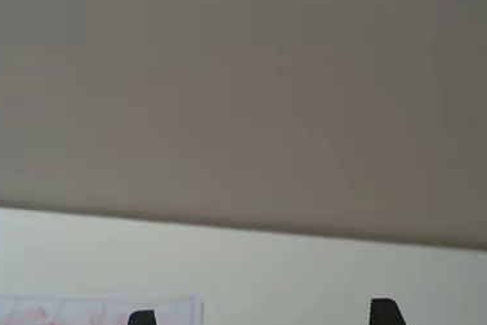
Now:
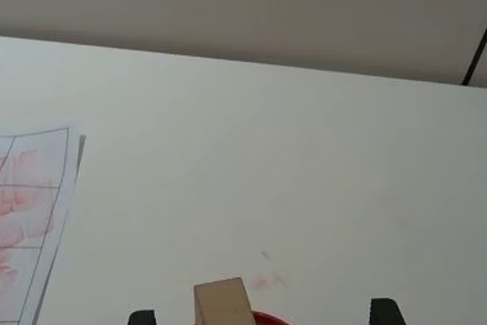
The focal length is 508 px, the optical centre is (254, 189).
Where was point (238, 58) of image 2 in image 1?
[314, 232]
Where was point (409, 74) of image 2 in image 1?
[456, 242]
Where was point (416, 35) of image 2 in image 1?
[459, 212]
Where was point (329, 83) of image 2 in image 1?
[390, 253]
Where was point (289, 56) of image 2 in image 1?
[355, 230]
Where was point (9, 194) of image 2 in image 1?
out of view
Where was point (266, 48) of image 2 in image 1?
[336, 224]
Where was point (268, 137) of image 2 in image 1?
[346, 301]
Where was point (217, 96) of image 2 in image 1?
[301, 266]
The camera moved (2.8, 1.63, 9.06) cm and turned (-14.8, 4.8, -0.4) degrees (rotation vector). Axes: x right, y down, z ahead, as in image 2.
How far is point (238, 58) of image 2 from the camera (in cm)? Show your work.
Match in image 1: (314, 232)
Lens distortion: small
Without the rotation = (314, 232) rotated by (14.8, -4.8, 0.4) degrees = (272, 100)
Disparity in y = 100 - 58 = 42 px
Pixels from centre = 100 - 189 = -89 px
Depth = (focal length × move down - pixels from centre × move ahead) / disparity = (508 × 1.63 - (-89) × 9.06) / 42 = (828.04 - (-806.34)) / 42 = 1634.38 / 42 = 38.9 cm
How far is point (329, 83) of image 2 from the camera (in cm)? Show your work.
Match in image 1: (390, 253)
Lens distortion: small
Without the rotation = (390, 253) rotated by (14.8, -4.8, 0.4) degrees = (345, 122)
Disparity in y = 122 - 83 = 39 px
Pixels from centre = 122 - 189 = -67 px
Depth = (focal length × move down - pixels from centre × move ahead) / disparity = (508 × 1.63 - (-67) × 9.06) / 39 = (828.04 - (-607.02)) / 39 = 1435.06 / 39 = 36.8 cm
